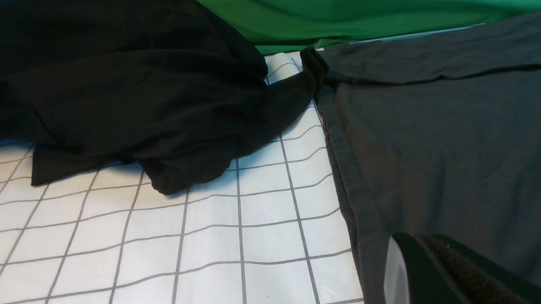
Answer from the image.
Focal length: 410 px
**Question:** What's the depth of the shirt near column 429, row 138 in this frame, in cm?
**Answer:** around 38.5 cm

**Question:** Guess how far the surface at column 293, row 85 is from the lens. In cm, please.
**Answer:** around 49.1 cm

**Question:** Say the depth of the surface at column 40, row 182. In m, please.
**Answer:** around 0.413 m

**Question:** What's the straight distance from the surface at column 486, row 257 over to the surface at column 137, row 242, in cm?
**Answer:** around 25.7 cm

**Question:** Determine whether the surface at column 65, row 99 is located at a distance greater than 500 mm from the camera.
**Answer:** no

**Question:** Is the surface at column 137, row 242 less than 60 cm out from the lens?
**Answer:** yes

